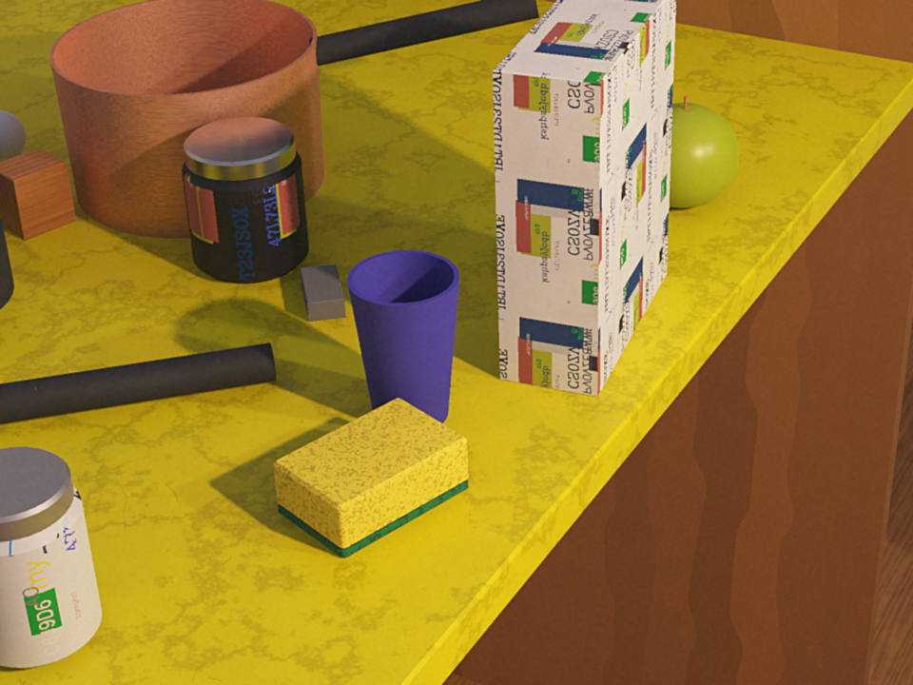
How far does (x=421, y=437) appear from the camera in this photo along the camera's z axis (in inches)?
39.07

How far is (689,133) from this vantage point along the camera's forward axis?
1252mm

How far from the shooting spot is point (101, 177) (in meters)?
1.279

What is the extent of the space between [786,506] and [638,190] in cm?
80.3

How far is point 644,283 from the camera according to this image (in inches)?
45.46

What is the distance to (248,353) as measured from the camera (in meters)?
1.098

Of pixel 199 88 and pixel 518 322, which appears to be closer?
pixel 518 322

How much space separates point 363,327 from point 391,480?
10.7 cm

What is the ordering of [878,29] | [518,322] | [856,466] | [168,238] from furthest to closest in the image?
[856,466]
[878,29]
[168,238]
[518,322]

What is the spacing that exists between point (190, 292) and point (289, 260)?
0.073 metres

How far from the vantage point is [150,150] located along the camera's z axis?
1.246 meters

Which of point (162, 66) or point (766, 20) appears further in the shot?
point (766, 20)

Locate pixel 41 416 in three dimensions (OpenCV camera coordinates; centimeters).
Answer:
(-25.8, 4.6, 107.9)

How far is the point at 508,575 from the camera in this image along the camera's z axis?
37.63 inches

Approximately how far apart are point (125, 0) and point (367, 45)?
1.649 ft

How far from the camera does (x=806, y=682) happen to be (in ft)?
6.307

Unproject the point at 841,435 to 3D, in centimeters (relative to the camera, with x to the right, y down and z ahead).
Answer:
(38.5, 9.3, 174.1)
